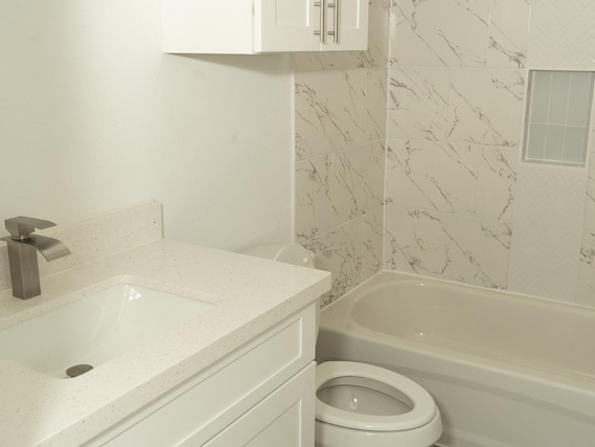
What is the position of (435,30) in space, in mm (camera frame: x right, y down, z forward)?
(585, -816, 2880)

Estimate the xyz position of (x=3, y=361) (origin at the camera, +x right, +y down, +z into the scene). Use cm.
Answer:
(-50, 23, 116)

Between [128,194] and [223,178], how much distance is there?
40 cm

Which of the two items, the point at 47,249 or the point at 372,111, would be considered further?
the point at 372,111

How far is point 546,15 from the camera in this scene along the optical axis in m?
2.63

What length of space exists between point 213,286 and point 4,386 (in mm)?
508

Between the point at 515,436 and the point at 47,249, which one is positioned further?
the point at 515,436

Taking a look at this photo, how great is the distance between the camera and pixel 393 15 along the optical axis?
117 inches

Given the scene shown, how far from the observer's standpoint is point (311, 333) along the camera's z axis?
1.58m

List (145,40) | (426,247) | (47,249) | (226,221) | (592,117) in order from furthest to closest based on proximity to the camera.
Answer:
(426,247)
(592,117)
(226,221)
(145,40)
(47,249)

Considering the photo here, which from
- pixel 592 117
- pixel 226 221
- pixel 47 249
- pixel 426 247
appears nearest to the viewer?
pixel 47 249

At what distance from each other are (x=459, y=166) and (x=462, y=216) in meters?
0.22

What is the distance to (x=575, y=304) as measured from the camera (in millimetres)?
2805

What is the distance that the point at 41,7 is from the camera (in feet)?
4.79

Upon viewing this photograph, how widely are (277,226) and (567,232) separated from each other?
1.22m

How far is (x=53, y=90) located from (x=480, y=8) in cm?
188

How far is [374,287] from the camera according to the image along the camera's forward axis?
3.01m

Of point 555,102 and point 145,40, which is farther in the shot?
point 555,102

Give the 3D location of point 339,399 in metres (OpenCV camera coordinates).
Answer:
(0.14, 0.59, 2.30)

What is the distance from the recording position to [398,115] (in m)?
3.04

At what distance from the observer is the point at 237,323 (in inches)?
51.0

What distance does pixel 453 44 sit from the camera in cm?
285

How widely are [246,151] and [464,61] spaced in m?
1.19
